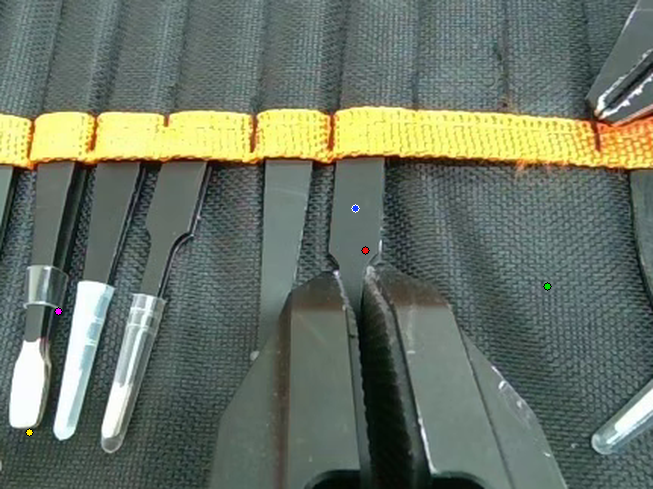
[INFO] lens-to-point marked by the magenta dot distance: 10.7 centimetres
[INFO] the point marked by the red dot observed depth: 10.7 centimetres
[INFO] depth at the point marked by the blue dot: 10.8 centimetres
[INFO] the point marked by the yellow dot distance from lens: 10.1 centimetres
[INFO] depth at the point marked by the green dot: 10.1 centimetres
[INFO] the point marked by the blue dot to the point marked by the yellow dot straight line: 6.9 centimetres
